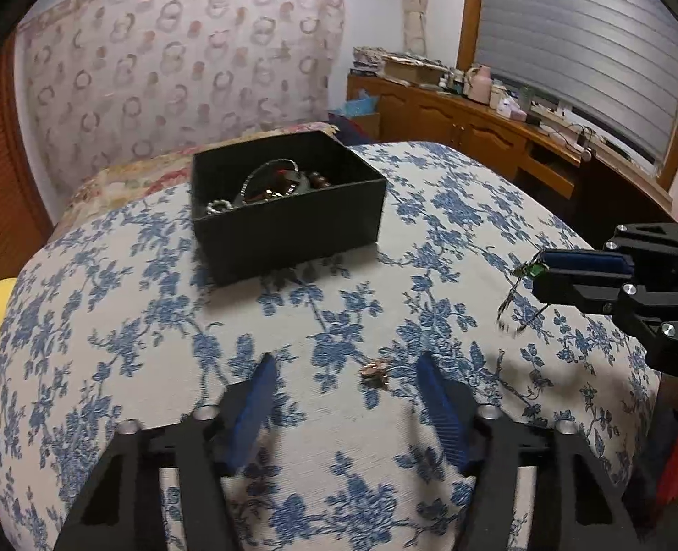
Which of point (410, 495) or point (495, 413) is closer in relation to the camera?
point (495, 413)

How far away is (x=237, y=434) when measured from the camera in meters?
0.067

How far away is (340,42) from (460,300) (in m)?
2.283

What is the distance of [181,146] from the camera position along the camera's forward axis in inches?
63.85

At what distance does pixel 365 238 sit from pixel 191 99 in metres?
1.965

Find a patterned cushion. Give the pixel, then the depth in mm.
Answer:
(133, 176), 938 mm

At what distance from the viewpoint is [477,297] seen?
0.611 feet

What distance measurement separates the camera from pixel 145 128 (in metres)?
1.376

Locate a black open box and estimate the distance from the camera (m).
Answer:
[284, 217], 0.168 m

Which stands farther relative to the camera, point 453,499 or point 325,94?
point 325,94

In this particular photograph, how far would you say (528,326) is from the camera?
0.168m

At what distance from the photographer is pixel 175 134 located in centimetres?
153.4

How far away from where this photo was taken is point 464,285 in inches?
7.62

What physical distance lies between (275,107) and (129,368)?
2118mm

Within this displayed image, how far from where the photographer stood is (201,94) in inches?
56.98

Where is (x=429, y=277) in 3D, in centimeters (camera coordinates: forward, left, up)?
(19.9, -6.6, -0.1)

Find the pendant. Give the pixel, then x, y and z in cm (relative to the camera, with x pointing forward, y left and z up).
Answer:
[530, 271], at (11.6, -9.3, 0.3)

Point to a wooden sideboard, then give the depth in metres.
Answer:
[477,121], 1.139 metres

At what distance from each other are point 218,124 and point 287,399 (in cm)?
208.0

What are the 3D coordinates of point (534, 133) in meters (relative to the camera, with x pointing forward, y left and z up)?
(0.948, -0.894, 0.672)

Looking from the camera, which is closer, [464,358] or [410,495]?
[410,495]
